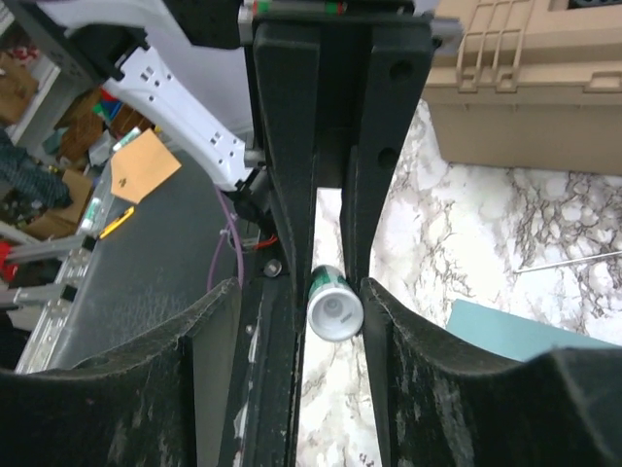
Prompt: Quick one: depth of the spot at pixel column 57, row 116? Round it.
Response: 2.63 m.

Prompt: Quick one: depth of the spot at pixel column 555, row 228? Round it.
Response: 0.48 m.

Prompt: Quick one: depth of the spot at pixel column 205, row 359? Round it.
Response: 0.10 m.

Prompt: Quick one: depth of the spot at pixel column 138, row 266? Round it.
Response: 0.75 m.

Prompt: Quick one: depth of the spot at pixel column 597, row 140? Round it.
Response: 0.44 m.

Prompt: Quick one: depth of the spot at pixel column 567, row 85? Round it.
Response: 0.37 m.

